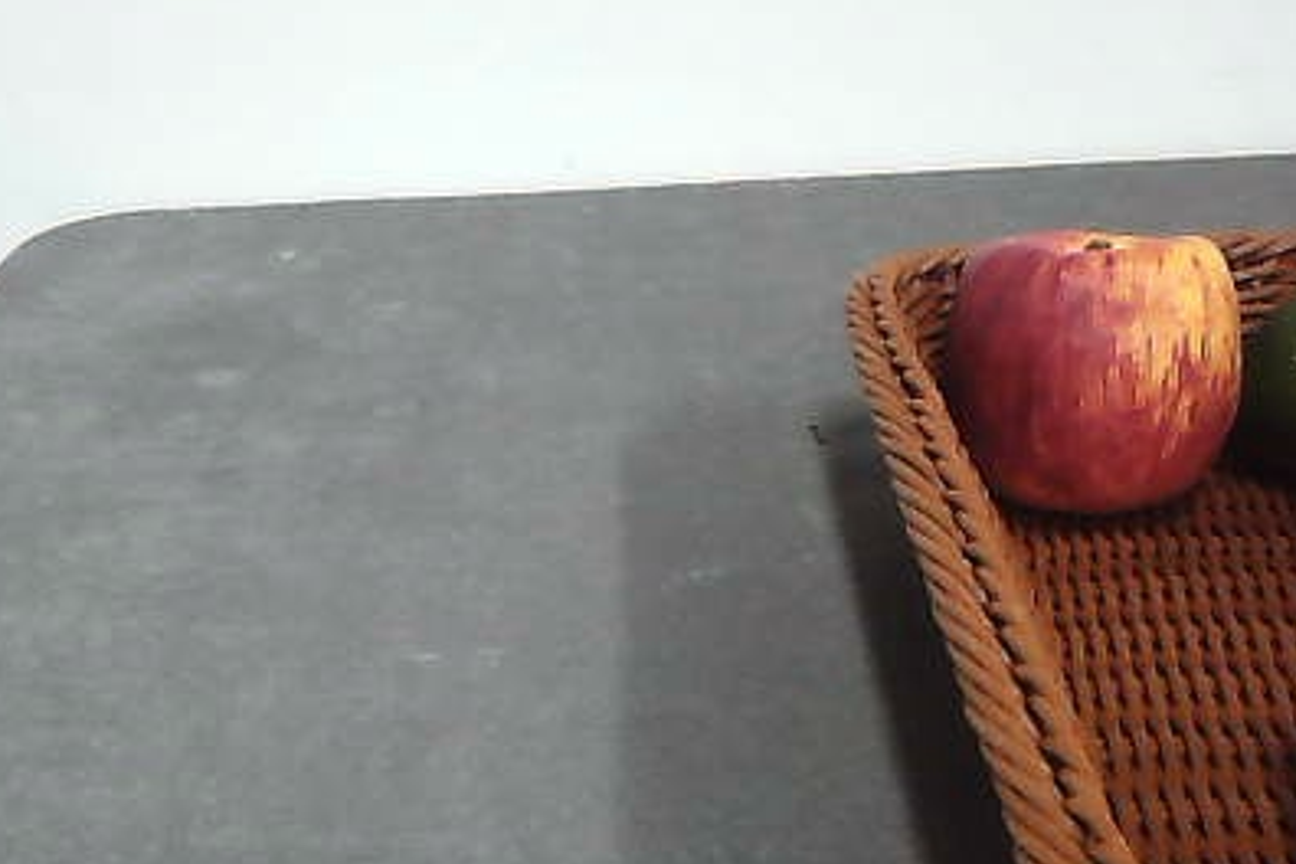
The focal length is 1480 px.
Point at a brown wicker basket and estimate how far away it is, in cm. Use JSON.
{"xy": [1150, 659], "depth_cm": 33.5}
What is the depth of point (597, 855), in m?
0.31
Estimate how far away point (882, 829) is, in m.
0.31
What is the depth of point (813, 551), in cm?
40.9
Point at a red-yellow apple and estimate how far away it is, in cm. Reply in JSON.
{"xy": [1091, 394], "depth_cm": 35.5}
